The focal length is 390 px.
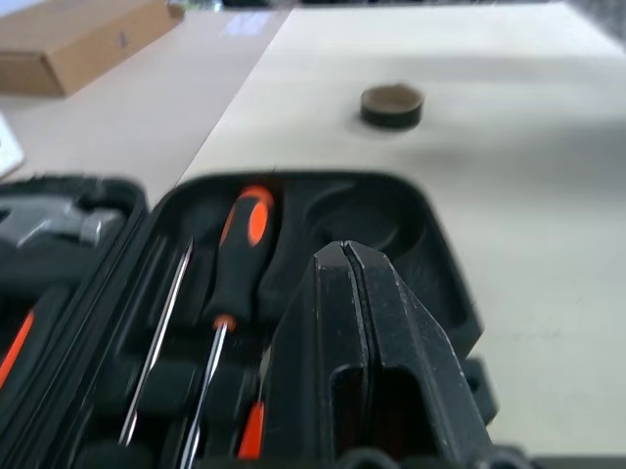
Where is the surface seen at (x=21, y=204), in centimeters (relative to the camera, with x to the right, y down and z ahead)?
(-16.4, -1.8, 21.6)

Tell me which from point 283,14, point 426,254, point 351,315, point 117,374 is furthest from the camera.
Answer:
point 283,14

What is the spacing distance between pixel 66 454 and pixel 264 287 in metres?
0.09

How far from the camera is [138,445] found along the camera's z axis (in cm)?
12.9

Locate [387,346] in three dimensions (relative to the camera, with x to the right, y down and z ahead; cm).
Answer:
(1.2, 1.7, 6.0)

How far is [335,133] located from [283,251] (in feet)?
0.61

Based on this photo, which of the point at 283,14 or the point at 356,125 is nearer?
the point at 356,125

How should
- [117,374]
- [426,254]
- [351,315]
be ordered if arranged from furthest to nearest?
[426,254], [117,374], [351,315]

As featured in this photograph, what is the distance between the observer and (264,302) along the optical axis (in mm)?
167

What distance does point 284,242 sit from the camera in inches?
7.58

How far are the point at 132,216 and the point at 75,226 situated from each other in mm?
34

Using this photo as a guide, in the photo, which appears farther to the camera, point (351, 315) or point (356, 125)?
point (356, 125)

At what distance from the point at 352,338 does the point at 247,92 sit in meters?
0.40

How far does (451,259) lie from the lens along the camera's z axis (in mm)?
169

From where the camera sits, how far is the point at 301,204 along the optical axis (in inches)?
8.30

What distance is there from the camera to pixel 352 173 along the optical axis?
219 millimetres

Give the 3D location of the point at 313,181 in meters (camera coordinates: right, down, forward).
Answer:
(0.000, -0.031, 0.218)

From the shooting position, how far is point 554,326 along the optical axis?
0.20 m

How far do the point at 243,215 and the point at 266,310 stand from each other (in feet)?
0.19

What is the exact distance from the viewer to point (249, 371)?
14.3 cm

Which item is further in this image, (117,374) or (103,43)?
(103,43)

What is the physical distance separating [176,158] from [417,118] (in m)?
0.21

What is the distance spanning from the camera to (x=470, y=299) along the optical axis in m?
0.15
